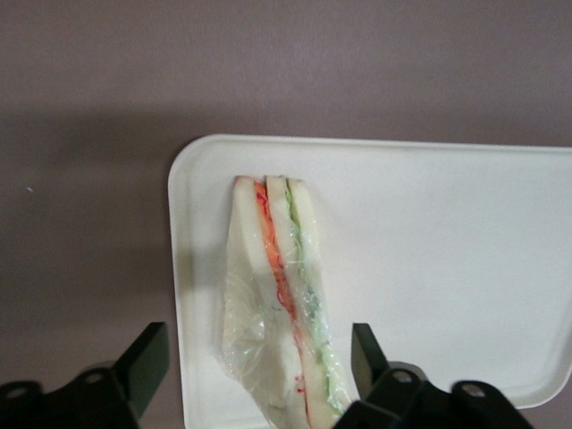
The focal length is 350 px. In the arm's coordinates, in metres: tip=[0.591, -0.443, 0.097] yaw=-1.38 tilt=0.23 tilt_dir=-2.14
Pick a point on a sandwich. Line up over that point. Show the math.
Sandwich: at (281, 308)
Where the gripper would land: (254, 285)
Gap right in the image ~ 0.015 m
Gap up in the image ~ -0.009 m
Image right, in the arm's axes = (cos(yaw), sin(yaw)) = (cos(-1.38), sin(-1.38)) = (0.190, -0.982)
Image up, in the arm's axes = (-sin(yaw), cos(yaw)) = (0.982, 0.190)
Move = gap right * image right + gap up * image up = 0.015 * (0.190, -0.982) + (-0.009) * (0.982, 0.190) = (-0.006, -0.016) m
Target = tip + move = (0.591, -0.443) + (-0.006, -0.016) = (0.585, -0.459) m
Length of the move = sqrt((-0.006)**2 + (-0.016)**2) = 0.017 m
Already lined up (within 0.02 m)? 0.017 < 0.02, so yes
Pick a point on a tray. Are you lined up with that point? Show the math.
Tray: at (446, 268)
Where the gripper would land: (254, 285)
Gap right in the image ~ 0.165 m
Gap up in the image ~ -0.033 m (measured parallel to the ground, though from here the point appears above the landing spot)
Image right, in the arm's axes = (cos(yaw), sin(yaw)) = (cos(-1.38), sin(-1.38)) = (0.190, -0.982)
Image up, in the arm's axes = (-sin(yaw), cos(yaw)) = (0.982, 0.190)
Move = gap right * image right + gap up * image up = 0.165 * (0.190, -0.982) + (-0.033) * (0.982, 0.190) = (-0.001, -0.168) m
Target = tip + move = (0.591, -0.443) + (-0.001, -0.168) = (0.590, -0.611) m
Length of the move = sqrt((-0.001)**2 + (-0.168)**2) = 0.168 m
Lined up (within 0.02 m)? 0.168 >= 0.02, so no
